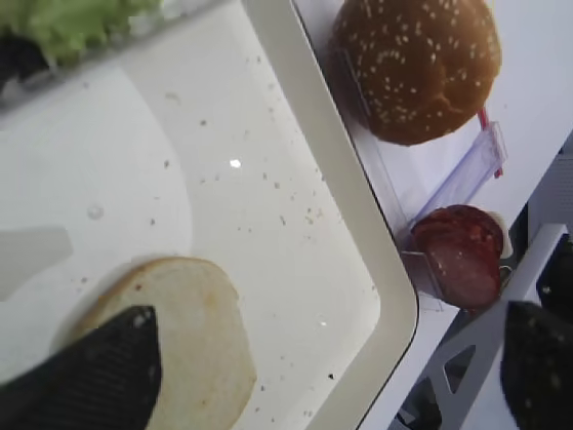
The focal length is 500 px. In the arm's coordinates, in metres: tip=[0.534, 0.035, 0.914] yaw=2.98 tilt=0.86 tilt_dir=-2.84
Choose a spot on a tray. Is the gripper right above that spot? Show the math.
Tray: pixel (338, 258)
Where the gripper would land: (121, 287)
Offset right in the picture ≈ 0.136 m
Offset up in the picture ≈ 0.000 m
Picture right, in the arm's axes = (cos(yaw), sin(yaw)) = (cos(2.98), sin(2.98)) = (-0.987, 0.161)
Picture up, in the arm's axes = (-sin(yaw), cos(yaw)) = (-0.161, -0.987)
Move = offset right × picture right + offset up × picture up = 0.136 × (-0.987, 0.161) + 0.000 × (-0.161, -0.987) = (-0.134, 0.022) m
Target = tip + move = (0.534, 0.035) + (-0.134, 0.022) = (0.400, 0.057) m
Length of the move = √((-0.134)² + 0.022²) = 0.136 m
Lined up (within 0.02 m)? 0.136 ≥ 0.02, so no
